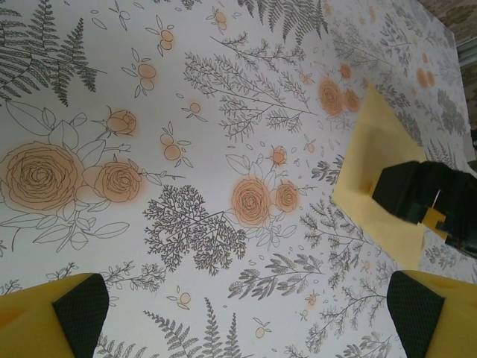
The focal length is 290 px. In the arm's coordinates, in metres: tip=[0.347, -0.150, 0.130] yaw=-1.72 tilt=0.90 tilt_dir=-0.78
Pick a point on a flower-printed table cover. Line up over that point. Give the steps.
Flower-printed table cover: pixel (176, 132)
Where the gripper would land: (139, 268)
Error right in the image ≈ 0.020 m
Error up in the image ≈ 0.096 m
Image right, in the arm's axes = (cos(yaw), sin(yaw)) = (cos(-1.72), sin(-1.72)) = (-0.149, -0.989)
Image up, in the arm's axes = (-sin(yaw), cos(yaw)) = (0.989, -0.149)
Move = error right * image right + error up * image up = 0.020 * (-0.149, -0.989) + 0.096 * (0.989, -0.149) = (0.092, -0.034) m
Goal = tip + move = (0.347, -0.150) + (0.092, -0.034) = (0.439, -0.184) m
Distance to move = sqrt(0.092^2 + (-0.034)^2) = 0.098 m
Lined up before moving (within 0.02 m)? 0.098 >= 0.02, so no
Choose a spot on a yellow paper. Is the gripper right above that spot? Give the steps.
Yellow paper: pixel (381, 145)
Where the gripper would land: (139, 268)
Error right in the image ≈ 0.306 m
Error up in the image ≈ 0.144 m
Image right, in the arm's axes = (cos(yaw), sin(yaw)) = (cos(-1.72), sin(-1.72)) = (-0.149, -0.989)
Image up, in the arm's axes = (-sin(yaw), cos(yaw)) = (0.989, -0.149)
Move = error right * image right + error up * image up = 0.306 * (-0.149, -0.989) + 0.144 * (0.989, -0.149) = (0.097, -0.324) m
Goal = tip + move = (0.347, -0.150) + (0.097, -0.324) = (0.444, -0.474) m
Distance to move = sqrt(0.097^2 + (-0.324)^2) = 0.338 m
Lined up (within 0.02 m)? 0.338 >= 0.02, so no
